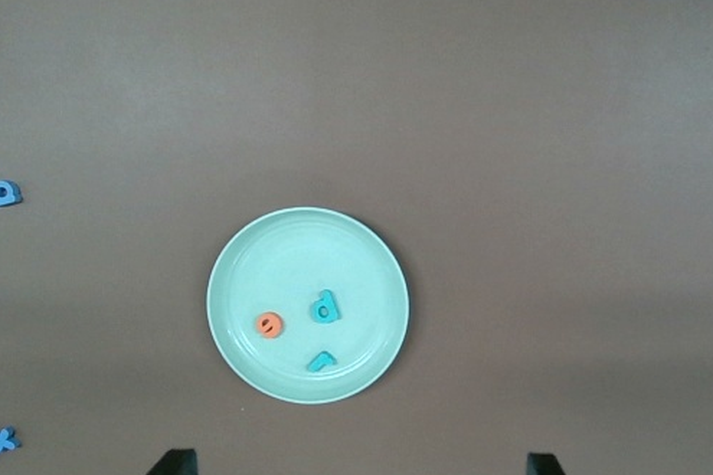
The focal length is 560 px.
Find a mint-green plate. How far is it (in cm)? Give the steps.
Pixel: (293, 254)
Opposite edges: (208, 305), (408, 305)
Size in the image = 408 - 208 = 200 px
Real size: about 19.8 cm
Distance from the camera = focal length * real size / size in the image = 560 * 19.8 / 200 = 55.4 cm
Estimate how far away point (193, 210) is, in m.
0.560
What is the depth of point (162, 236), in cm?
56.5
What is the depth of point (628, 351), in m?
0.571
